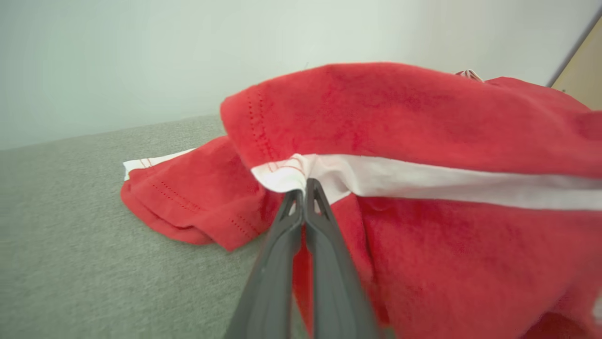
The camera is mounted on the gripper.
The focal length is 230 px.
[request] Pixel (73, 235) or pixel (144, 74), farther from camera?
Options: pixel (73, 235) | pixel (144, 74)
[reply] pixel (144, 74)
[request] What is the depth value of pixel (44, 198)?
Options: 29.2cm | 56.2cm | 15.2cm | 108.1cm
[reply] 15.2cm
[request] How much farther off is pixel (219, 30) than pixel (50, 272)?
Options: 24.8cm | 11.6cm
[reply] 24.8cm
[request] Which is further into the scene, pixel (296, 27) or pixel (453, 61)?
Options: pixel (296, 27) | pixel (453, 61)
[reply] pixel (453, 61)
